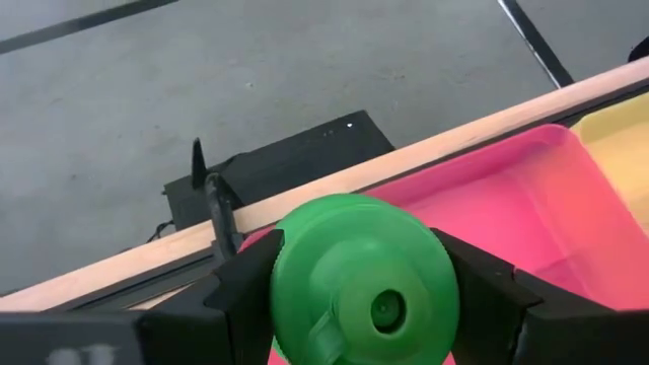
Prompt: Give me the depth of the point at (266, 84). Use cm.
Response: Approximately 130.9 cm.

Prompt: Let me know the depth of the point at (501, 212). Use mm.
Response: Approximately 284 mm.

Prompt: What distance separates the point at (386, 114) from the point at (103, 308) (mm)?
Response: Approximately 1132 mm.

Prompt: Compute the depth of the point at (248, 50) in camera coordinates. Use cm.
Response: Approximately 136.8 cm.

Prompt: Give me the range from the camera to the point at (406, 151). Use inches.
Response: Approximately 11.8 in.

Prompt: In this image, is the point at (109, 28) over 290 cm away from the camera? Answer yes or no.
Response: No.

